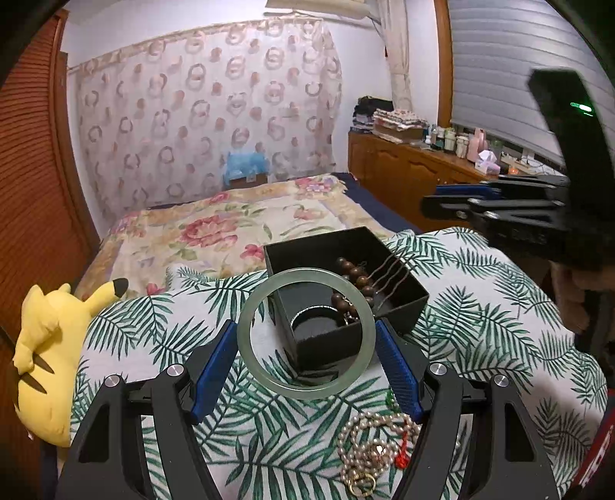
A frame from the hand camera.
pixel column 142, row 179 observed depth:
1538 mm
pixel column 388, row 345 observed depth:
93 mm
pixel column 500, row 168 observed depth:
1005 mm
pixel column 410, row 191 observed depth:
1514 mm
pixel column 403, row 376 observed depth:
72 mm
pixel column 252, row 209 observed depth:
1120 mm
